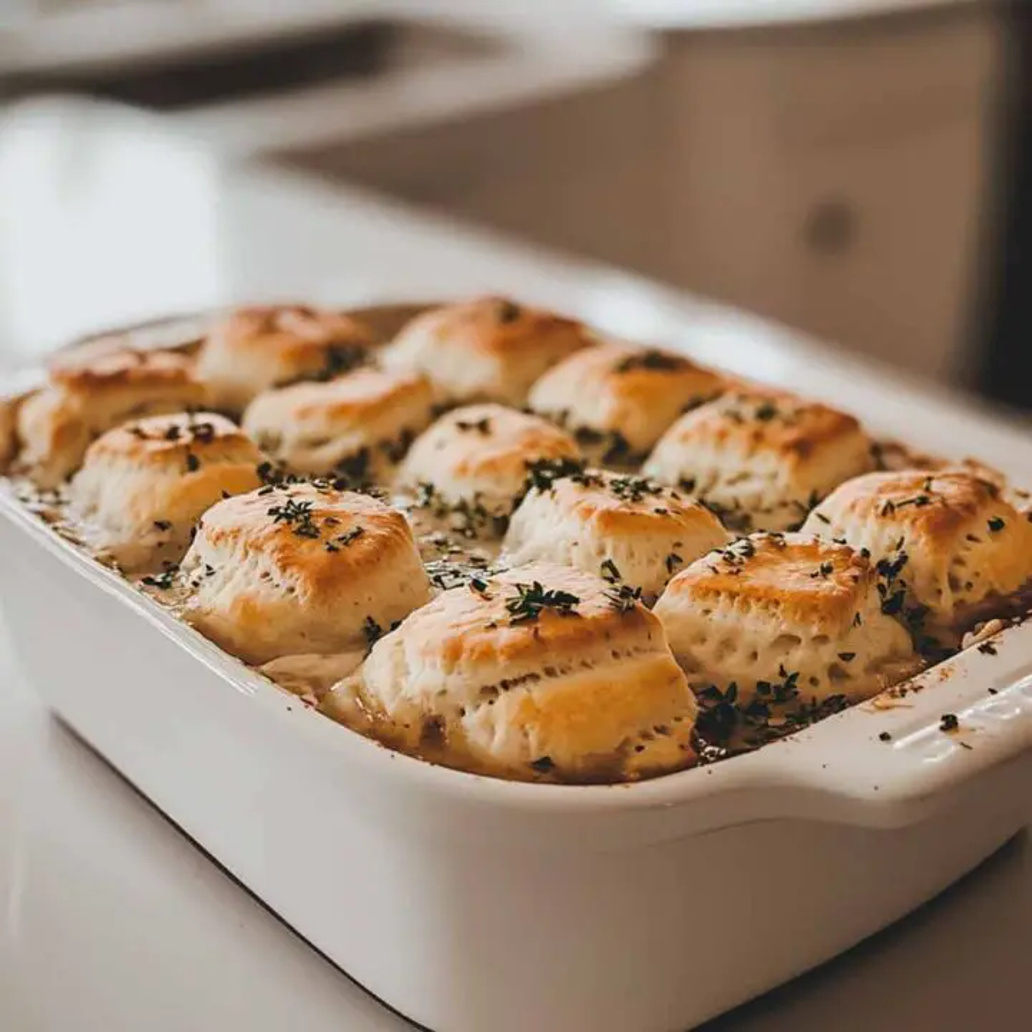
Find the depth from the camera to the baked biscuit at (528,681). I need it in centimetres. 45.1
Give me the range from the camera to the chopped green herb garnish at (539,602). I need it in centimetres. 46.7
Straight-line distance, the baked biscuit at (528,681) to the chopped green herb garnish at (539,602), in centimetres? 2.2
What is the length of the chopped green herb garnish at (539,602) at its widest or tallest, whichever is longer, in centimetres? 1.4
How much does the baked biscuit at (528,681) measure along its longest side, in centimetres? 6.6
